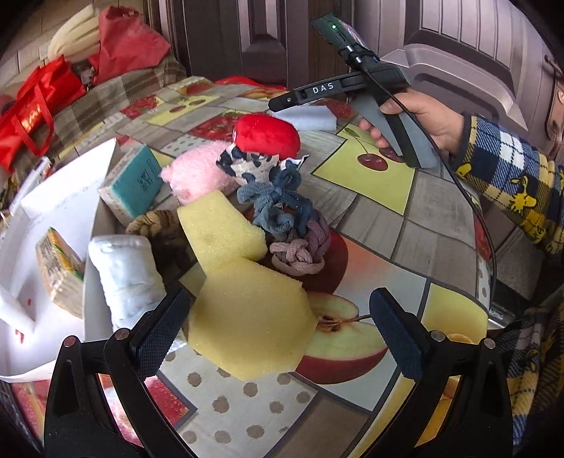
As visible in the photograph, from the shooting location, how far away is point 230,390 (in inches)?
3.79

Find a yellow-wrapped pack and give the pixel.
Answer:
[60, 268]

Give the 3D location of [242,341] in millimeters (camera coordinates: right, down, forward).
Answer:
(-18, 53, 94)

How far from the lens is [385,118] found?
0.208m

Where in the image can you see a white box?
(49,211)

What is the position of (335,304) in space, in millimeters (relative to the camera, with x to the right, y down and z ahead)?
(36, 47, 132)

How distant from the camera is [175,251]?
0.155m

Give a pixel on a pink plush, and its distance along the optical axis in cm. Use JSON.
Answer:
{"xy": [197, 173], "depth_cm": 16.8}

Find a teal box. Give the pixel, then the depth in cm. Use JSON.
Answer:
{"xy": [136, 180], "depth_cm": 16.7}

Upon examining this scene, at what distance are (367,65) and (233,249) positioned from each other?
0.703 ft

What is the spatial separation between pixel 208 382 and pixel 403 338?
0.105 m

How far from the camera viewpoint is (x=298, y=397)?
9.5cm

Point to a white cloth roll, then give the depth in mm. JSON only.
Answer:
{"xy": [127, 275], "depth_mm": 98}

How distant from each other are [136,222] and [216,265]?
86 mm

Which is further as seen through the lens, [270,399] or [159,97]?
[159,97]

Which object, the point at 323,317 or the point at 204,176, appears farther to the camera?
the point at 204,176

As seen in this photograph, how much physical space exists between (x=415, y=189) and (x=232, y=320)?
0.733 ft

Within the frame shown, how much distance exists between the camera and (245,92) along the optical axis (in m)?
0.414

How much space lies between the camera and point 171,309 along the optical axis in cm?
8.5

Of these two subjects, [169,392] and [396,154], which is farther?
[396,154]

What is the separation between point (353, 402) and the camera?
0.293 ft

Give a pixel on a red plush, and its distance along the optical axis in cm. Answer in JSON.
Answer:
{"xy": [268, 137], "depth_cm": 17.8}

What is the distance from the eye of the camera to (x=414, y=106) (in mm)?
167
